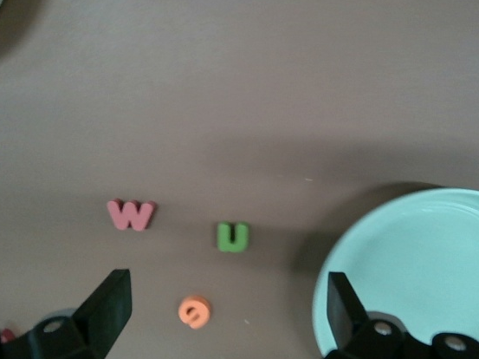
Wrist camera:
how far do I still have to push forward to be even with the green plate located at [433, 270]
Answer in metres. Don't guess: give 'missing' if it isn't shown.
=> 0.109 metres
